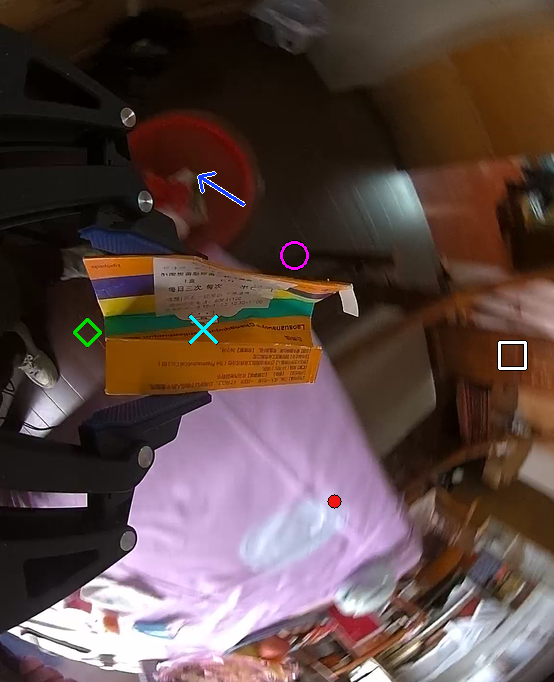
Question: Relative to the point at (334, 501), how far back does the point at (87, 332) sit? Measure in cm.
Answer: 47.2 centimeters

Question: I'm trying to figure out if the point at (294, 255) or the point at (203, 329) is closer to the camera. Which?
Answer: The point at (203, 329)

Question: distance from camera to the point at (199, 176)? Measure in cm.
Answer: 39.8 centimeters

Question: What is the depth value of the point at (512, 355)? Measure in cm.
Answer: 54.1 centimeters

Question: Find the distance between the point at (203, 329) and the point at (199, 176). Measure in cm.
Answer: 38.9 centimeters

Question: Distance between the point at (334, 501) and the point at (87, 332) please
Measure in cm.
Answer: 86.4 centimeters

